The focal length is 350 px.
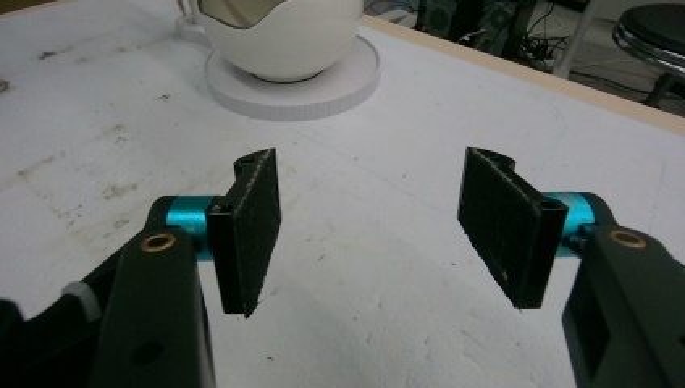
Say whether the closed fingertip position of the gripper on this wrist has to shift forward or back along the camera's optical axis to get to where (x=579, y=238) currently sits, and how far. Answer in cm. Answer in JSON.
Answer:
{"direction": "back", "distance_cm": 3.2}

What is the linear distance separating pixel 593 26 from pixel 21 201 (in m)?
2.69

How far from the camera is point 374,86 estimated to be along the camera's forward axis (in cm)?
31.9

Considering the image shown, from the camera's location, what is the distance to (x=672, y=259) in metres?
0.07

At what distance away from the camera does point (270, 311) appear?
0.18m

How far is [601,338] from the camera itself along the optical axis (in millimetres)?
65

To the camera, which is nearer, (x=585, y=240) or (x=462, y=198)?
(x=585, y=240)

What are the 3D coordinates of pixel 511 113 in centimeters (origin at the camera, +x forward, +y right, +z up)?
(30.0, 14.5, 6.8)

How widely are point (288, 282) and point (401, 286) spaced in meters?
0.06

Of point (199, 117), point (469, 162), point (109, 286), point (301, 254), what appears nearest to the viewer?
point (109, 286)

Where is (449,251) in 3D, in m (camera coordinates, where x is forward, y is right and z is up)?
(0.204, 0.063, -0.034)

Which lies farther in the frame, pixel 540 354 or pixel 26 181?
pixel 26 181

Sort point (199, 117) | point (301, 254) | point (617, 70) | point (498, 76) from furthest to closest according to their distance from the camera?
point (617, 70), point (498, 76), point (199, 117), point (301, 254)

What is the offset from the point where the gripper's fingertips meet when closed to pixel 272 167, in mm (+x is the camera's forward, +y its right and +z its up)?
(-3, -31, 15)

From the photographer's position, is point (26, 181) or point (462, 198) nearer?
point (462, 198)

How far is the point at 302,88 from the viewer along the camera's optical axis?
0.30 meters

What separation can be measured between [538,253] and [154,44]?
0.44 m

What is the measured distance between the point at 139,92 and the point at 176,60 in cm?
6.4

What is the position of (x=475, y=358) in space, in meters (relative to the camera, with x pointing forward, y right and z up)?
(0.164, 0.063, -0.077)

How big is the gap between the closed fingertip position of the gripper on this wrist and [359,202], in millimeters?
117

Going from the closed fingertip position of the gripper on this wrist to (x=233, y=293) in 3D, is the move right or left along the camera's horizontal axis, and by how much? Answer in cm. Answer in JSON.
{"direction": "left", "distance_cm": 3.4}

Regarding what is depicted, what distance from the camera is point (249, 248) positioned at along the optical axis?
8.4 centimetres

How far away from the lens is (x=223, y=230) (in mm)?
76

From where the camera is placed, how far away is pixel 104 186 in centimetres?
23.6

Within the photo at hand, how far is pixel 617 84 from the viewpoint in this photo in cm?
162.2

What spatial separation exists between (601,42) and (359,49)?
2221 mm

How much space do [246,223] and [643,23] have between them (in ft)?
3.33
